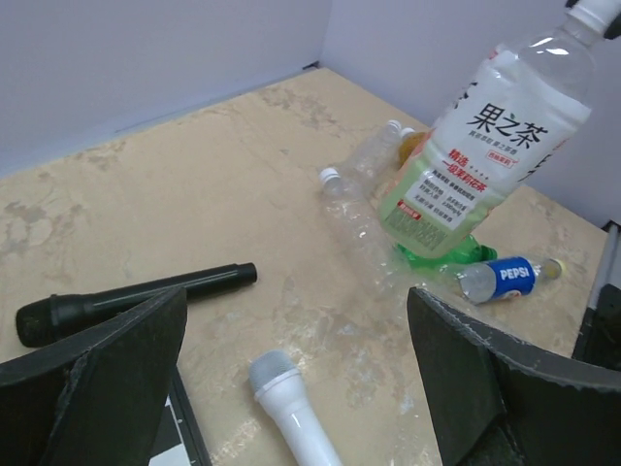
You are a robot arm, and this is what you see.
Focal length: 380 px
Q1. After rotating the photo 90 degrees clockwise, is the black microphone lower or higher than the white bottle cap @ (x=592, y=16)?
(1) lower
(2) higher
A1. 2

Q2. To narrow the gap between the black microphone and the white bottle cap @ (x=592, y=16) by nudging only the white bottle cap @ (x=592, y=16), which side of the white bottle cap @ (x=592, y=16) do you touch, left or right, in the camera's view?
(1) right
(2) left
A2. 1

